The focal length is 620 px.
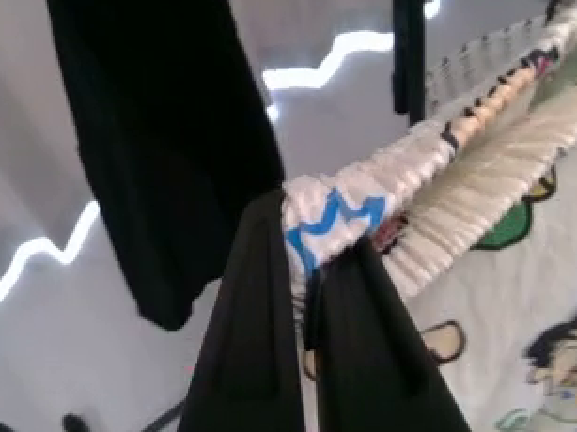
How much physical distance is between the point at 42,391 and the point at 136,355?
0.20 metres

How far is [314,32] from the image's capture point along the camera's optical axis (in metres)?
1.47

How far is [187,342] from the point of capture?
1206 millimetres

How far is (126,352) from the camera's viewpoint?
1.20 m

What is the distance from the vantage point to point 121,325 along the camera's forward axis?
1.24m

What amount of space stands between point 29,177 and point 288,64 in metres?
0.67

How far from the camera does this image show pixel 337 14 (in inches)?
57.87

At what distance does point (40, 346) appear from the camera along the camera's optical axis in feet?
4.02

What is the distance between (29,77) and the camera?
3.447 feet

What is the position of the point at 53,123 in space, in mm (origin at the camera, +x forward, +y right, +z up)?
(1137, -449, 176)

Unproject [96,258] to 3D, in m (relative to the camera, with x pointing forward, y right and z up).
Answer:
(1.337, -0.431, -0.097)

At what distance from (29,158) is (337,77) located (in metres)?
0.79

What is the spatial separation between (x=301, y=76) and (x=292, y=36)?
0.390 ft

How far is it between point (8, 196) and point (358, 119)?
811 mm

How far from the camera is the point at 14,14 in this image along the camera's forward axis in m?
0.97

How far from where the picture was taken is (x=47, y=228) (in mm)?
1284

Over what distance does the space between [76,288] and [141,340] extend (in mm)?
208

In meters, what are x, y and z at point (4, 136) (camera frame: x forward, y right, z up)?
(1.087, -0.522, 0.146)
